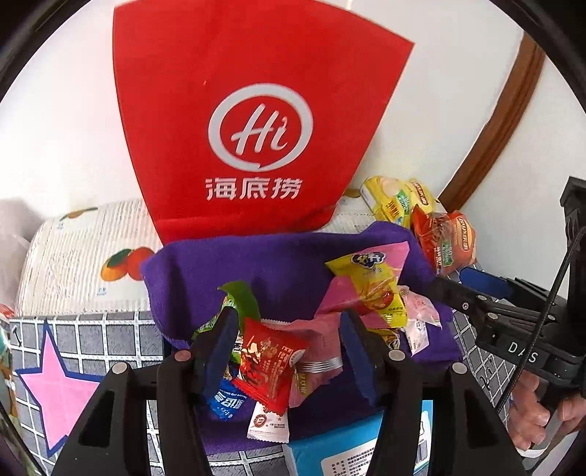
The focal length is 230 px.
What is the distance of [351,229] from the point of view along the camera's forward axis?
0.343 m

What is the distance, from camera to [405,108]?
0.306m

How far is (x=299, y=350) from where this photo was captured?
14.1cm

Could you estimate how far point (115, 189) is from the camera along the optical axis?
10.19 inches

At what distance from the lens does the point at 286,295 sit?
0.244m

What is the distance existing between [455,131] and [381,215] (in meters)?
0.299

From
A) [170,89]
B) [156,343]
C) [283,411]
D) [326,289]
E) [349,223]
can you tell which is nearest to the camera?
[170,89]

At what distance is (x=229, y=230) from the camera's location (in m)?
0.252

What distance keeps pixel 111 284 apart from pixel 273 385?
0.220m

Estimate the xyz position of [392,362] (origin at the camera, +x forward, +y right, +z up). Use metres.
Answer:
(0.067, 0.036, -0.044)

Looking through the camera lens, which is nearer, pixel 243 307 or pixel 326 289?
pixel 243 307

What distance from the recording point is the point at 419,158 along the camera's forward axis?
0.415 meters

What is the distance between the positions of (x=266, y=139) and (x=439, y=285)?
17.4cm

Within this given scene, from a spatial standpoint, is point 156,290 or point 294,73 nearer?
point 294,73

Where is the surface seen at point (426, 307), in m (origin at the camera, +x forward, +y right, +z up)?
(0.223, 0.158, -0.078)

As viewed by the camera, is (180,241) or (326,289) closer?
(180,241)

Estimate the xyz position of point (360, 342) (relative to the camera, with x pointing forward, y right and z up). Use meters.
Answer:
(0.082, 0.028, -0.042)

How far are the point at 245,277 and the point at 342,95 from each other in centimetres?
20.3

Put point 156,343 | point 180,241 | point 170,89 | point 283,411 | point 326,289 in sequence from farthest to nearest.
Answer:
point 326,289, point 180,241, point 156,343, point 283,411, point 170,89

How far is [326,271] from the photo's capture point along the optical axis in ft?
0.883

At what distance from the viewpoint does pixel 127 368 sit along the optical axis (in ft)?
0.177

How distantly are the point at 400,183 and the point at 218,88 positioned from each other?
0.334 meters

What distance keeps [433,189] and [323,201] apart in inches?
17.96
